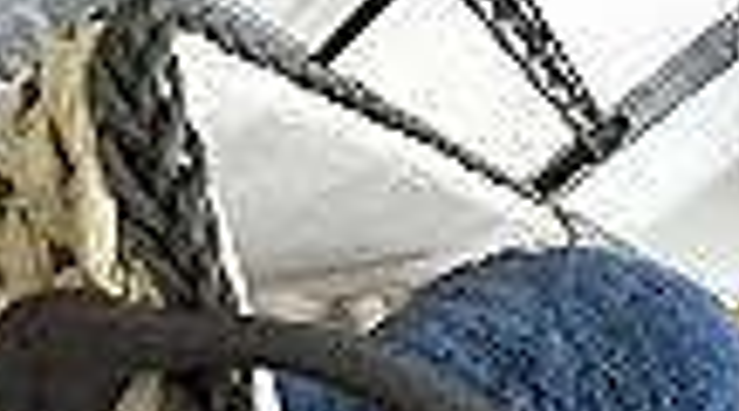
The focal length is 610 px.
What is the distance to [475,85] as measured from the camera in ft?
4.102

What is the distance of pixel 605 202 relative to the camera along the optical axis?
2719mm

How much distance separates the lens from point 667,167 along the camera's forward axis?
9.274 ft

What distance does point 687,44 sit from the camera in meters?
1.621

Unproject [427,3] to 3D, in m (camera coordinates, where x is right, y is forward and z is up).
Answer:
(0.091, 0.968, 0.309)

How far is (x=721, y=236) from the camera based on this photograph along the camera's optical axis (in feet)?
12.280

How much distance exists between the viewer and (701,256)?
147.43 inches

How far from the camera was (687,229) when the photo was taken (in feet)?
12.534

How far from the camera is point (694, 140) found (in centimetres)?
265.9

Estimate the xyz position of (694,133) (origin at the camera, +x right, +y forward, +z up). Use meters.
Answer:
(1.366, 2.532, 0.302)

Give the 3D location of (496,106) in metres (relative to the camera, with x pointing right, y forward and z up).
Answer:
(0.281, 1.363, 0.218)

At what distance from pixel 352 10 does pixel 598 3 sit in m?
0.590

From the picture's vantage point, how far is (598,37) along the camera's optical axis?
133.8 centimetres
